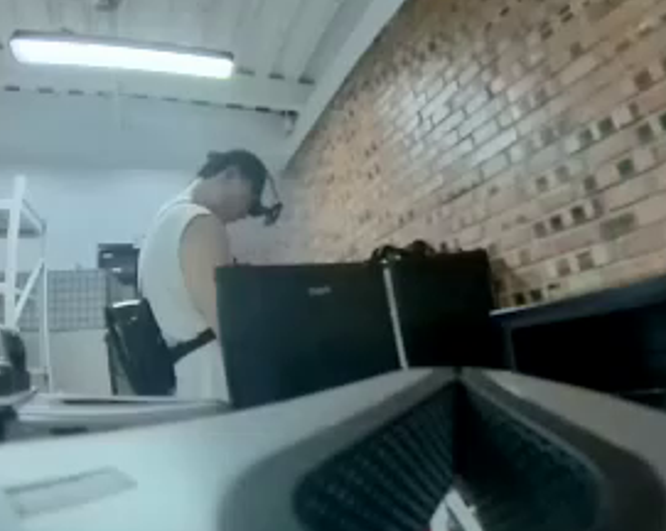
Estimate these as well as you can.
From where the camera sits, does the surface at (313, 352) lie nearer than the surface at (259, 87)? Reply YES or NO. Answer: YES
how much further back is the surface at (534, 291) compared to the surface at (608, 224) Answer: 23.8 cm
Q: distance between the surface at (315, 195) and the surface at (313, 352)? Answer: 179.4 cm
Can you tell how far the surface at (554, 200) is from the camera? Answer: 84.6 cm
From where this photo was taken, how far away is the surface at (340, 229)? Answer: 215.8 cm
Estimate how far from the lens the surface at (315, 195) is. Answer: 248.2 cm
